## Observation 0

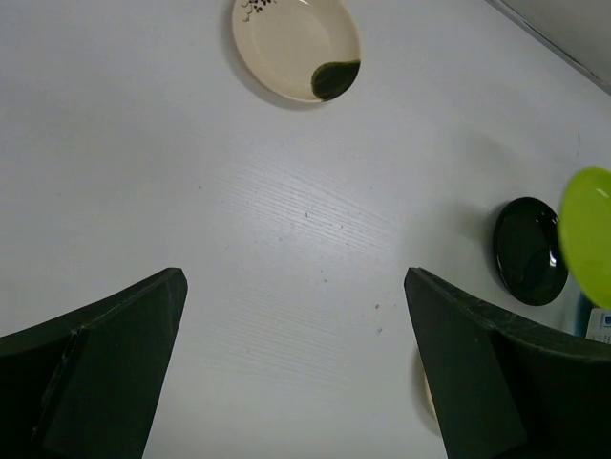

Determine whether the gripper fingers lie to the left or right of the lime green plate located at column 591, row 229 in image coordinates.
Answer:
Left
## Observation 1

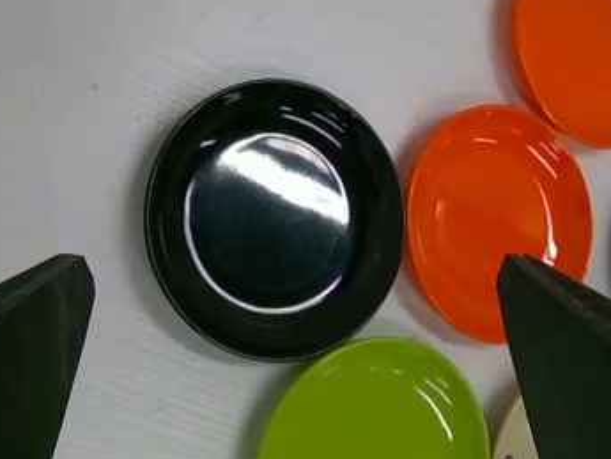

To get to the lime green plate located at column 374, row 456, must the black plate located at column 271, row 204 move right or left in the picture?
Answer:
Right
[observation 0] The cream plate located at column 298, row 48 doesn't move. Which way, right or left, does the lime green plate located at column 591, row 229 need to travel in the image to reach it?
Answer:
Left
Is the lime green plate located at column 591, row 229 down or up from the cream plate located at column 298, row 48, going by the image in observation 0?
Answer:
Down
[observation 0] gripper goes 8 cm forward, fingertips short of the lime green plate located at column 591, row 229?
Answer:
Yes
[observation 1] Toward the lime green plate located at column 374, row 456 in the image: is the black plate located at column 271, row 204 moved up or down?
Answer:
Down
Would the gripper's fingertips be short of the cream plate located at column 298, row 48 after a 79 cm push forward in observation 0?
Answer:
No
